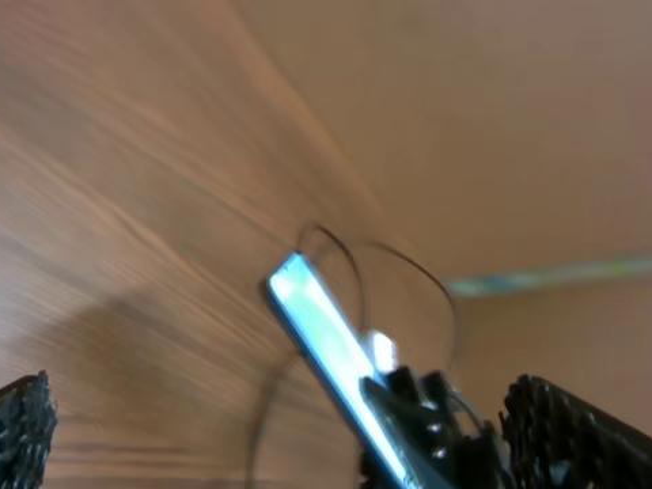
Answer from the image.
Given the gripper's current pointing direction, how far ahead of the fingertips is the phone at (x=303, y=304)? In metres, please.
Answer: Measured along the approach axis, the fingertips are short of the phone at (x=303, y=304) by 0.14 m.
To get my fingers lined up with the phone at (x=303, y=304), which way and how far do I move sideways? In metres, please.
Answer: With respect to the gripper tips, the lateral displacement of the phone at (x=303, y=304) is 0.02 m to the right.
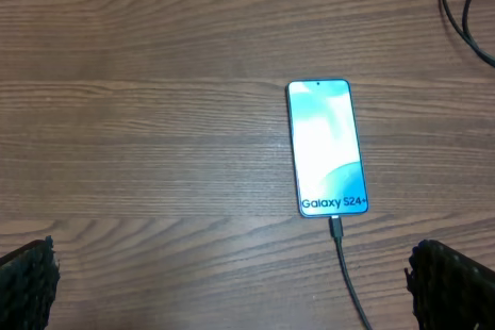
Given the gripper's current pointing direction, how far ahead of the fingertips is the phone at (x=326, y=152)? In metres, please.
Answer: Measured along the approach axis, the fingertips are short of the phone at (x=326, y=152) by 0.27 m.
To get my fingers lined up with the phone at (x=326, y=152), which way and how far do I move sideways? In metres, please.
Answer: With respect to the gripper tips, the lateral displacement of the phone at (x=326, y=152) is 0.11 m to the right.
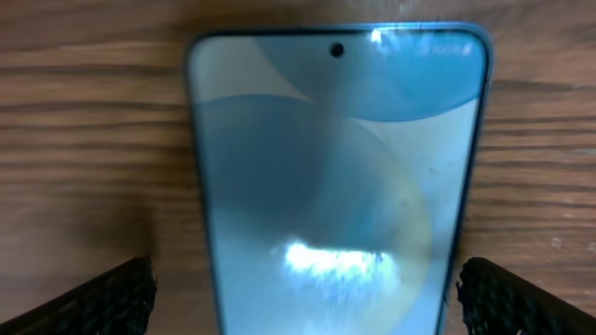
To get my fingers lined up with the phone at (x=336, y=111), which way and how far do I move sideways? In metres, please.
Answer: With respect to the gripper tips, the lateral displacement of the phone at (x=336, y=111) is 0.01 m to the right.
